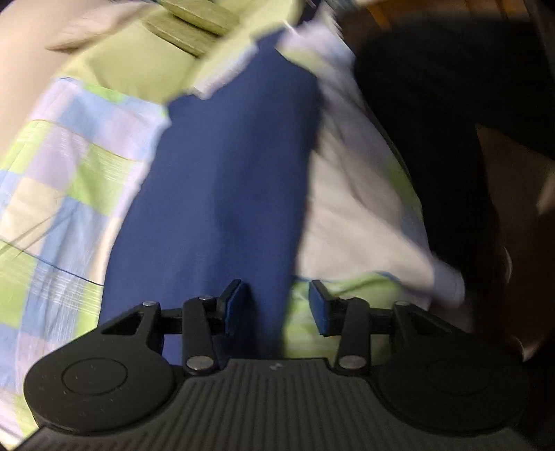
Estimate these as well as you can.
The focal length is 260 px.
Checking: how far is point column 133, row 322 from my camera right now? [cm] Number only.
7.9
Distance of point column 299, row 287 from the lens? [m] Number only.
0.154
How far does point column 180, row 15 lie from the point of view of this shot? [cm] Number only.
74.1
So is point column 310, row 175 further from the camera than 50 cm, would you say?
No.
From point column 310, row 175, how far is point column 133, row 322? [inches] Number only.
6.4
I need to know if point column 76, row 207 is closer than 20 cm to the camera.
No.
